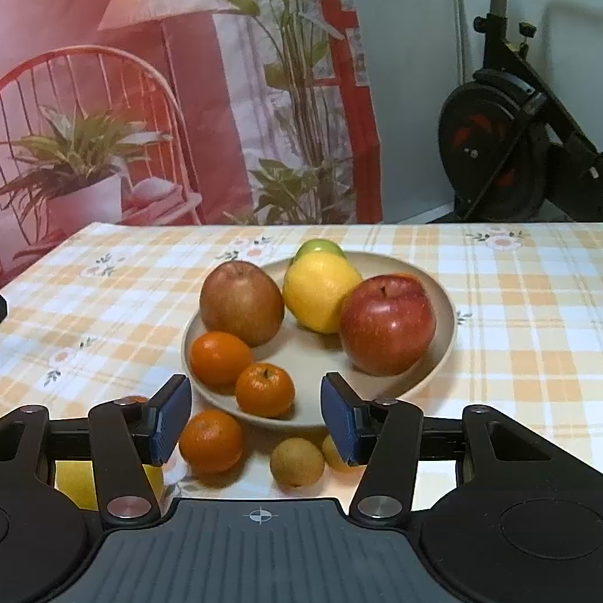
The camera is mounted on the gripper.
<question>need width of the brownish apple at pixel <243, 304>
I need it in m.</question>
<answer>Roughly 0.063 meters</answer>
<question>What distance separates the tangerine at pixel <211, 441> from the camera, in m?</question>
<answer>Roughly 0.221 meters</answer>
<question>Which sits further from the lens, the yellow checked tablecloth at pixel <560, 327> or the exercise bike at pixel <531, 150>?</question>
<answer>The exercise bike</answer>
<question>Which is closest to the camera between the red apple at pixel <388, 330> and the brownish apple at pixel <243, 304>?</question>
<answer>The red apple</answer>
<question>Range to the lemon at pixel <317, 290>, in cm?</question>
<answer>Roughly 28.9 centimeters</answer>
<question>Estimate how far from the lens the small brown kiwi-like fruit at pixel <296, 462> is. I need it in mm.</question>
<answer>Roughly 204 millimeters</answer>
